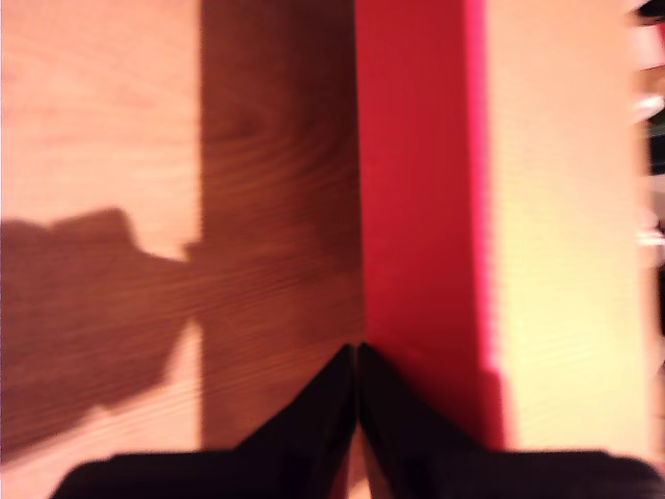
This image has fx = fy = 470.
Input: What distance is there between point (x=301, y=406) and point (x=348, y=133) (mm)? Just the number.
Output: 212
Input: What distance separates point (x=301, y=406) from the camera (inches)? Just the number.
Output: 3.7
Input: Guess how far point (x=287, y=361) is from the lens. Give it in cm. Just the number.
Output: 23.6
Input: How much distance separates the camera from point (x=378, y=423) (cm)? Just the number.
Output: 9.0
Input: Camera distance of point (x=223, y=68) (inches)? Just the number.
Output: 8.5
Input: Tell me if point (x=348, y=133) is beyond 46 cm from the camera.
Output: no
